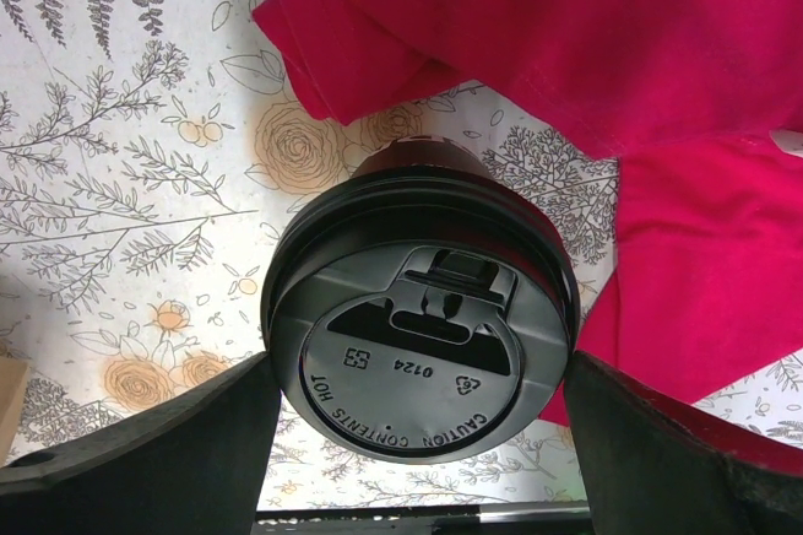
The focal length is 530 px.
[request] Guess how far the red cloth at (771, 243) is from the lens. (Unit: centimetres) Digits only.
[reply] 23.8
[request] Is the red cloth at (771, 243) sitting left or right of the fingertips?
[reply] right
